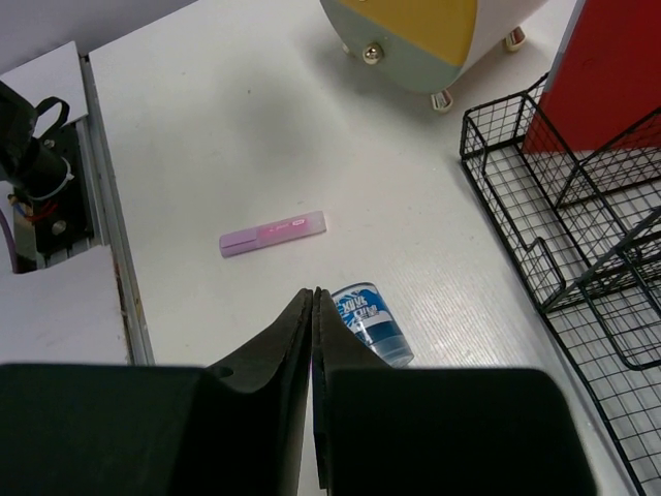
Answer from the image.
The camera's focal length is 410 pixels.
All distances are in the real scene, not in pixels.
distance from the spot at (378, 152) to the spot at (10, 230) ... 482 millimetres.
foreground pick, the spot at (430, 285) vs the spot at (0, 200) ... The spot at (430, 285).
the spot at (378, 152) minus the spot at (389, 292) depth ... 71 millimetres.
